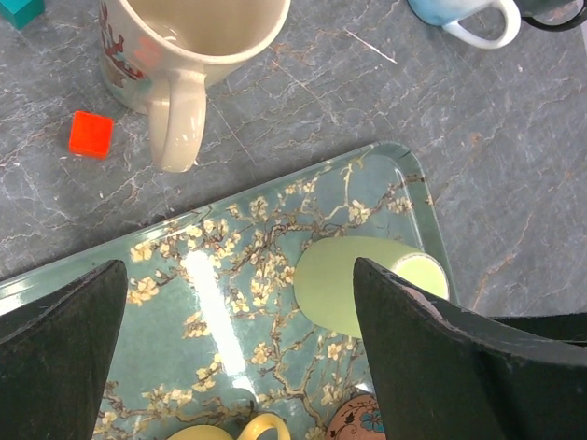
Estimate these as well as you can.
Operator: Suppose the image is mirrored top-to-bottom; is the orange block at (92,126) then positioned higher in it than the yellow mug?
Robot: no
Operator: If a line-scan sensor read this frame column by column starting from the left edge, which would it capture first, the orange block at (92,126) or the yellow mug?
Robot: the orange block
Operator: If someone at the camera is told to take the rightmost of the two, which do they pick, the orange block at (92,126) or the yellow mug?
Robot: the yellow mug
